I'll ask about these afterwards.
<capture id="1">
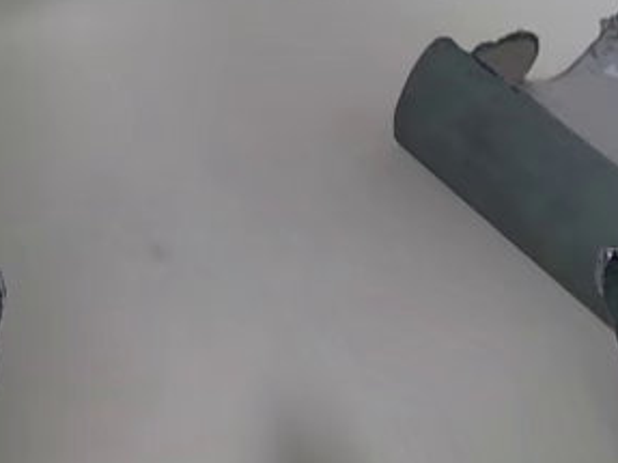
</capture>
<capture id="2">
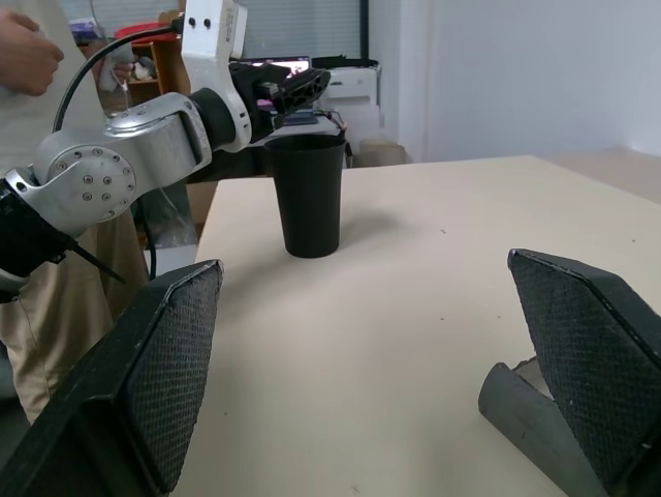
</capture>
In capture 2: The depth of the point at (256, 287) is 37.9 cm.
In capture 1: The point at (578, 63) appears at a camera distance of 29.9 cm.
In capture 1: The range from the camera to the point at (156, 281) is 21.6 cm.
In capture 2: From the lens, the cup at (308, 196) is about 39.1 cm away.
